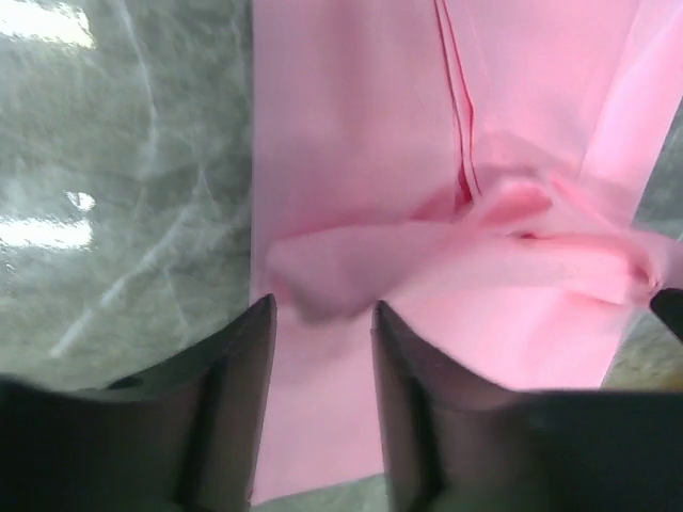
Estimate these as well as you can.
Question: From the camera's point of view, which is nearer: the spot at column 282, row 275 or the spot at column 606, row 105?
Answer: spot at column 282, row 275

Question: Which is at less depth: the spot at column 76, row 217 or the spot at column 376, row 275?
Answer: spot at column 76, row 217

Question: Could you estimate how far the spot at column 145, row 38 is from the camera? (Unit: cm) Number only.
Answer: 13.4

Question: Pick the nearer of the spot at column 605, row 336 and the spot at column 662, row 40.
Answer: spot at column 662, row 40

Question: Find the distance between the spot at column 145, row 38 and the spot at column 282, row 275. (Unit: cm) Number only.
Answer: 9.9

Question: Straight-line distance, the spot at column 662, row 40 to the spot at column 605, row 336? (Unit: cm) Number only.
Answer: 17.8

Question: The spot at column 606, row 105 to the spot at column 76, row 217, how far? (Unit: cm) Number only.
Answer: 24.4

